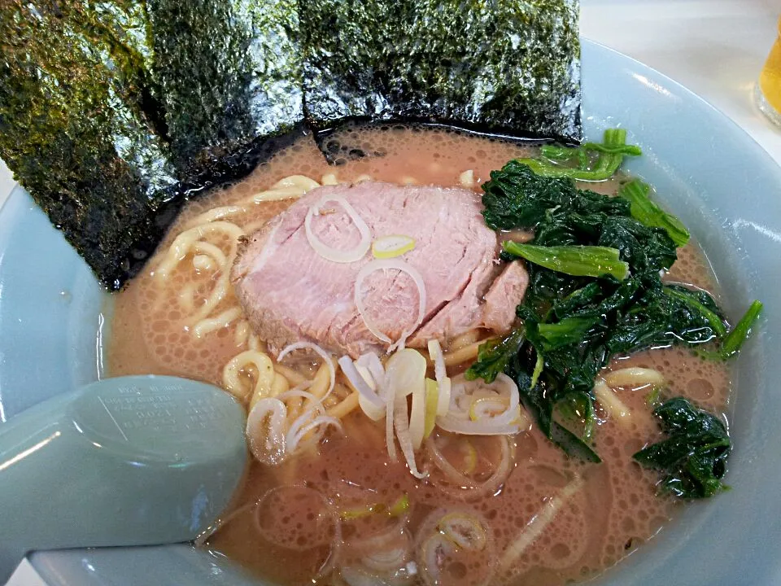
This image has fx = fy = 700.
**How about the green spinach leaf at x=688, y=450, does it exceed 0.01 metres across?**
Yep.

**open gripper how much for the cooked spinach at x=589, y=291? In m, please. Roughly is fine. Number only.**
0.07

**i wonder if the chashu pork slice at x=387, y=294 is wider than 0.07 metres**
Nope.

**What's the overall length of the chashu pork slice at x=387, y=294? In m, please. Roughly is fine. Number only.**
0.08

